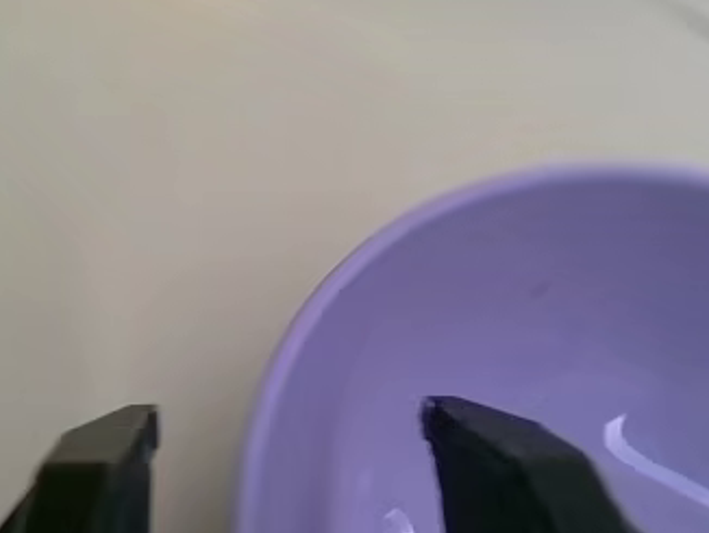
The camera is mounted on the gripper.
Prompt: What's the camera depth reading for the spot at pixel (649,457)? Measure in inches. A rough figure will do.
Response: 6 in.

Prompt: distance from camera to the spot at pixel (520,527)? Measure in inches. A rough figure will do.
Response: It's about 3 in away.

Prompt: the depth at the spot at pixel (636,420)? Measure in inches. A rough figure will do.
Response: That's 6 in.

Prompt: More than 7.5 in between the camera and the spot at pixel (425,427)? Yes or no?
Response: no

